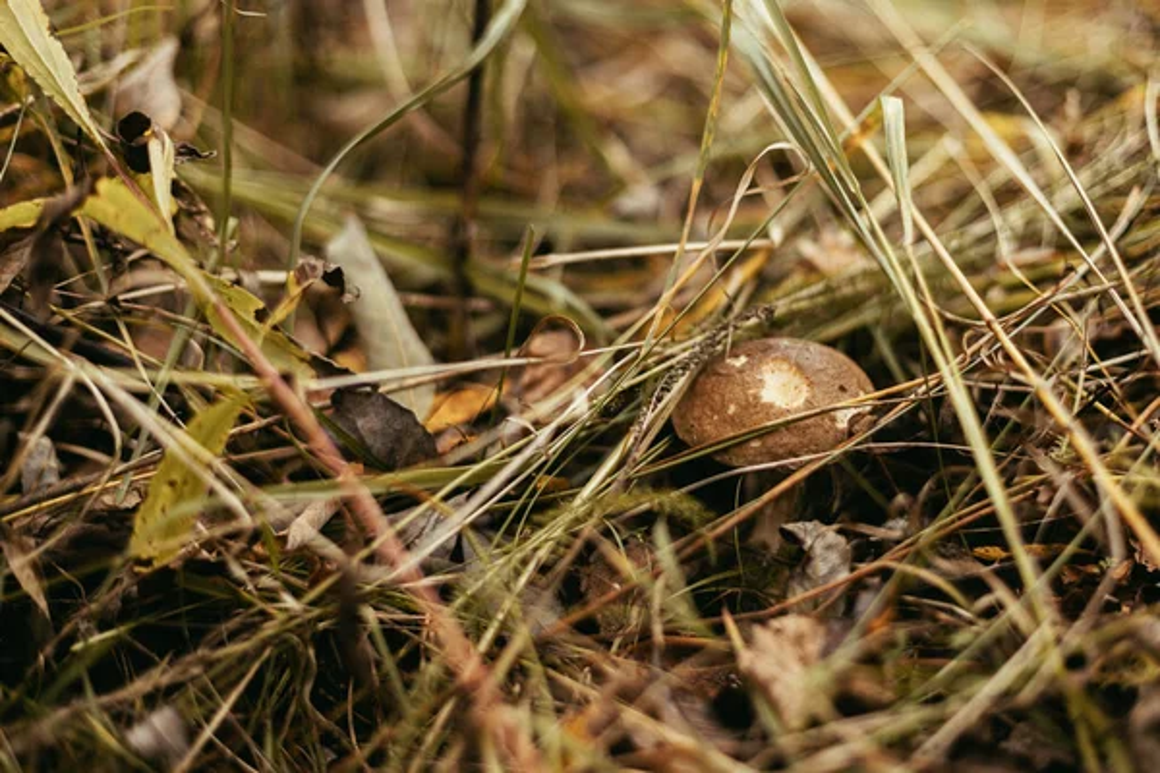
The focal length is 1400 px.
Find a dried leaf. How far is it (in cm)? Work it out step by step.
Position in the image: (381, 314)
Endpoints: (343, 227), (424, 416)
Size in the image = sqrt((424 - 343)^2 + (416 - 227)^2) = 206 px
True size: about 5.8 cm
Depth = focal length * true size / size in the image = 1400 * 5.8 / 206 = 39.4 cm
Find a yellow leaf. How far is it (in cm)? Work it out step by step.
Position in the image: (196, 279)
Endpoints: (97, 188), (310, 375)
Size in the image = sqrt((310 - 97)^2 + (375 - 188)^2) = 283 px
True size: about 6.1 cm
Depth = focal length * true size / size in the image = 1400 * 6.1 / 283 = 30.2 cm
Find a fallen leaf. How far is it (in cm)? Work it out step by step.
Position in the image: (151, 161)
Endpoints: (132, 113), (173, 230)
Size in the image = sqrt((173 - 132)^2 + (230 - 113)^2) = 124 px
True size: about 3.0 cm
Depth = focal length * true size / size in the image = 1400 * 3.0 / 124 = 33.9 cm
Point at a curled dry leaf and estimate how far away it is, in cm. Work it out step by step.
Position in the image: (787, 667)
Endpoints: (782, 617), (795, 729)
Size in the image = sqrt((795 - 782)^2 + (729 - 617)^2) = 113 px
True size: about 2.3 cm
Depth = focal length * true size / size in the image = 1400 * 2.3 / 113 = 28.5 cm
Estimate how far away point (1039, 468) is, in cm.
32.8
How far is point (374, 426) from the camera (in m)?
0.345
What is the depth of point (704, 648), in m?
0.309
